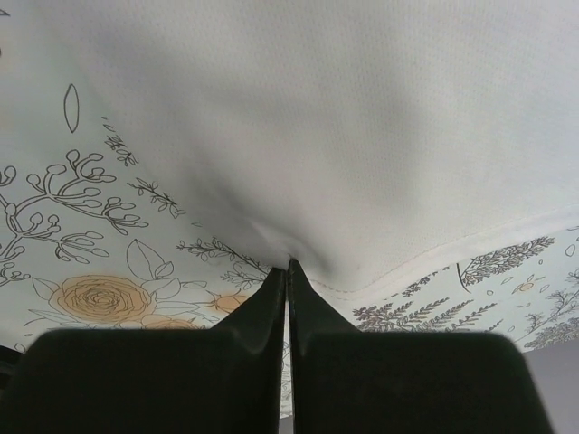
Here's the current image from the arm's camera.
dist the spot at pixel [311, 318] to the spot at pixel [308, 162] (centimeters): 5
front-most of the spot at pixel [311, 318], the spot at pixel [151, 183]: spot at pixel [311, 318]
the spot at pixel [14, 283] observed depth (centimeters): 14
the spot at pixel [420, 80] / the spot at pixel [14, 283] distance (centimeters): 16
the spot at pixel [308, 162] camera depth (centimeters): 11
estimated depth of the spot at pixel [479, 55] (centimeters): 10
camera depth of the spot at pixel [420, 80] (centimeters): 10
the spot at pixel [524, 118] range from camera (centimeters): 11
